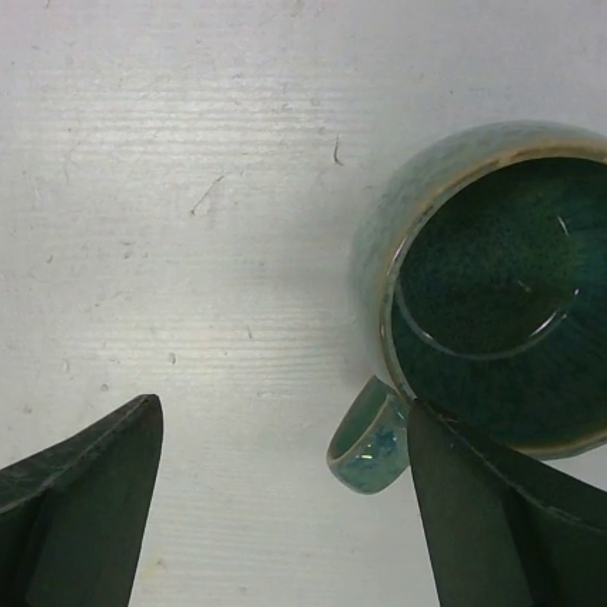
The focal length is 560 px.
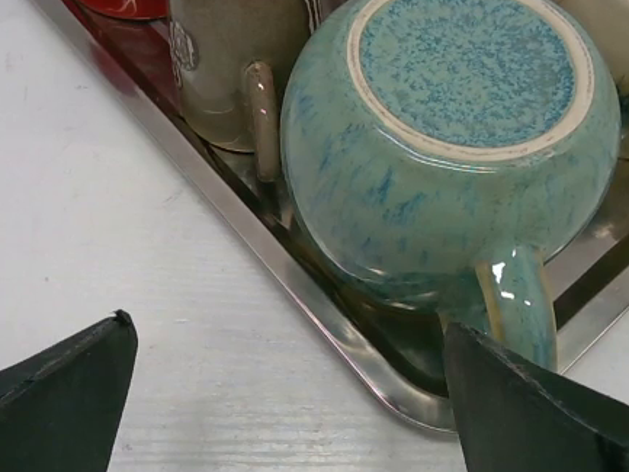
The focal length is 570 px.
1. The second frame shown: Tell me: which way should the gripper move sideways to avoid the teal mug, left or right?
Left
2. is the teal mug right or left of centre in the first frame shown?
Right
